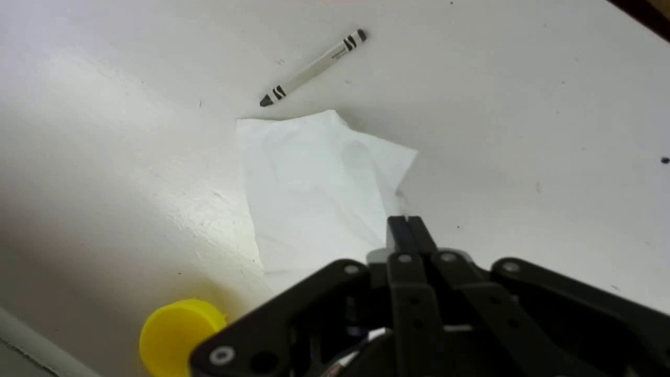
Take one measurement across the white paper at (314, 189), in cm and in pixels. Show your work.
Actual size ≈ 12.2 cm
Opposite edges: (247, 202), (405, 174)
Size in pixels = √((405 − 247)² + (202 − 174)²) = 160 px
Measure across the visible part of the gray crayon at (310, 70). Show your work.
Actual size ≈ 9.1 cm
Opposite edges: (261, 106), (366, 31)
Size in pixels = √((366 − 261)² + (106 − 31)²) = 129 px
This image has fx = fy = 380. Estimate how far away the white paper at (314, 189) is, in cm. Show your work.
Distance = focal length × actual size / size in pixels = 380 × 12.2 / 160 = 29.0 cm
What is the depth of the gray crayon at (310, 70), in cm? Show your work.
Distance = focal length × actual size / size in pixels = 380 × 9.1 / 129 = 26.8 cm
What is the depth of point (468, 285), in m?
0.106
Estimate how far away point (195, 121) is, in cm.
29.1
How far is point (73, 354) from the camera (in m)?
0.332
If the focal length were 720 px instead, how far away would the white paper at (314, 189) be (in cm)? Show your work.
Distance = focal length × actual size / size in pixels = 720 × 12.2 / 160 = 54.9 cm
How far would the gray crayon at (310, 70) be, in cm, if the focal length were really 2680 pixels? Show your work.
Distance = focal length × actual size / size in pixels = 2680 × 9.1 / 129 = 189.1 cm
